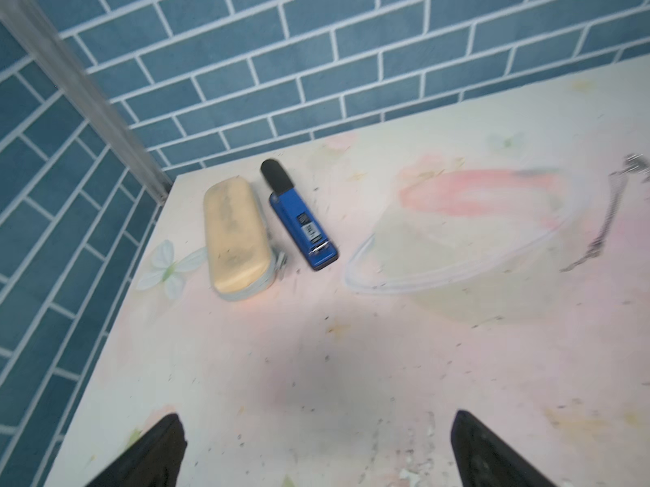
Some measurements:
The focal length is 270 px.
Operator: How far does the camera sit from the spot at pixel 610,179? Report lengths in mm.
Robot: ~302 mm
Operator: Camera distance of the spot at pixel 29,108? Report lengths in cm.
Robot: ~35.2 cm
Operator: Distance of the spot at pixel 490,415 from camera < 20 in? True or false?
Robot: true
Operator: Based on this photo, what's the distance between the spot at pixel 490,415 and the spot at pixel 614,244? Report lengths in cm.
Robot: ~19.5 cm
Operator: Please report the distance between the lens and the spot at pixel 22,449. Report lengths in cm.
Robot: ~27.1 cm
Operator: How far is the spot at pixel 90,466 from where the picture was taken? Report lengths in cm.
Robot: ~22.9 cm
